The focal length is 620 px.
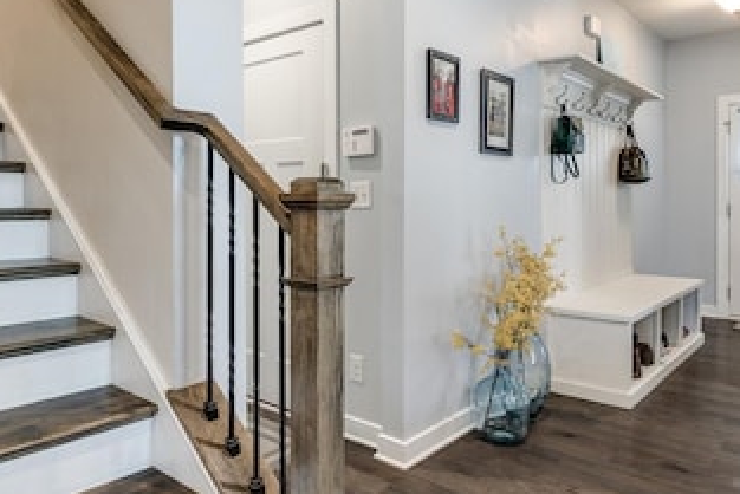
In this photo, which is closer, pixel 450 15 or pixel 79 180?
pixel 79 180

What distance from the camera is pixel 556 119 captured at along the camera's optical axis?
3.64m

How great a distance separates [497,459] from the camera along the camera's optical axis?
2694 mm

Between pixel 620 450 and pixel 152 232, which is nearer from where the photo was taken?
pixel 152 232

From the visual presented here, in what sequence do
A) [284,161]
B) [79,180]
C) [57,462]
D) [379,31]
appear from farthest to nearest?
[284,161] → [379,31] → [79,180] → [57,462]

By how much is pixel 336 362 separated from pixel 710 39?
19.0ft

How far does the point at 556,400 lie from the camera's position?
3438 mm

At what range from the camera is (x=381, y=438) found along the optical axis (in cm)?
268

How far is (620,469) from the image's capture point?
2606 millimetres

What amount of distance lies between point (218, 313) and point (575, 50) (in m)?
3.18

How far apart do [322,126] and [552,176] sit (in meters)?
1.51

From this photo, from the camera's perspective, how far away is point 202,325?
5.69 feet

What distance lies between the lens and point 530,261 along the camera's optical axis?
299 cm

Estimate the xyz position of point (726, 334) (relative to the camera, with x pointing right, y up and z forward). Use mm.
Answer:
(2784, -664, 5131)

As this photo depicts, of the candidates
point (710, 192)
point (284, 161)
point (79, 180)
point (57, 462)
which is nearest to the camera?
point (57, 462)

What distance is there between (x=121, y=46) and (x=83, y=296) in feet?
2.60

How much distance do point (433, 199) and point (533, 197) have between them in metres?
0.98

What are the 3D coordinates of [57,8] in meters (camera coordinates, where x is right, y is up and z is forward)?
(-1.08, 0.83, 2.04)

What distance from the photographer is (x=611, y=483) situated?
2.48 m

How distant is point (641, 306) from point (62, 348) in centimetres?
301

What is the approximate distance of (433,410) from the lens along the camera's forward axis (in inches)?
110

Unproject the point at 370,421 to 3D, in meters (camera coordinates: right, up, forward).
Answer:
(-0.01, -0.75, 2.76)

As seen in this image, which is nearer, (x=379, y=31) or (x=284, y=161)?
(x=379, y=31)
